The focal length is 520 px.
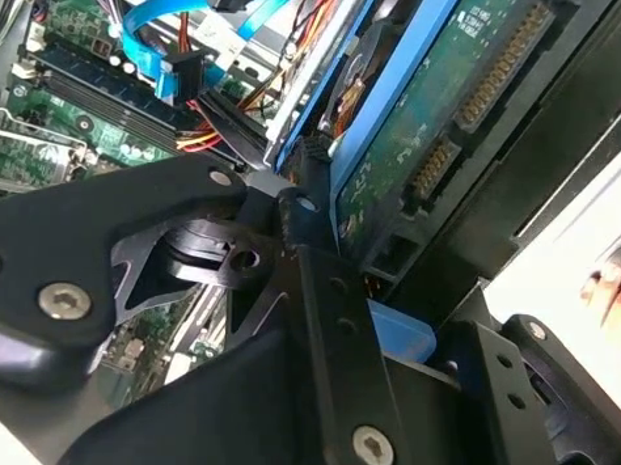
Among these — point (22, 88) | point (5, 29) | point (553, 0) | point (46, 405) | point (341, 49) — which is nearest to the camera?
point (46, 405)

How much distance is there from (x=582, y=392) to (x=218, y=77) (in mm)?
237

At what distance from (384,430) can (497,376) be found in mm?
29

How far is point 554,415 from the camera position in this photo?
101 millimetres

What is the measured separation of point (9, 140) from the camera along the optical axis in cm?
35.5

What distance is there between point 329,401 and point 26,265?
43 millimetres

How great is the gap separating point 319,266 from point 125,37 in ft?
0.43

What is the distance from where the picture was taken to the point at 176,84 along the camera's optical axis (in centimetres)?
15.6

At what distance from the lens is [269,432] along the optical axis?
6.6cm

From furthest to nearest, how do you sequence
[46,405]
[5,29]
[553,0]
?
[5,29]
[553,0]
[46,405]

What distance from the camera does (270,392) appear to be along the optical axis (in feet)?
0.24

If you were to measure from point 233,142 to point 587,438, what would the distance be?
215mm

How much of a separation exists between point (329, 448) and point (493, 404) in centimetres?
3.3

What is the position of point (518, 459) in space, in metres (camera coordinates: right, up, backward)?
(0.029, -0.031, -0.071)

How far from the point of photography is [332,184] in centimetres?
13.9

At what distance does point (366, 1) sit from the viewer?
0.18 m

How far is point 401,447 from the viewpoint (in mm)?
65

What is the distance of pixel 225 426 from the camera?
0.211 feet

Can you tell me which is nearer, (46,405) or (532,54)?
(46,405)

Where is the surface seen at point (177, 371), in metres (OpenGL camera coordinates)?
(-0.114, -0.119, -0.450)

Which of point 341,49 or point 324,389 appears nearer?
point 324,389

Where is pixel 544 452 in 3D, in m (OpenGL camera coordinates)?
(0.034, -0.032, -0.075)

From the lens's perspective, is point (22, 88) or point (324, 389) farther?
point (22, 88)
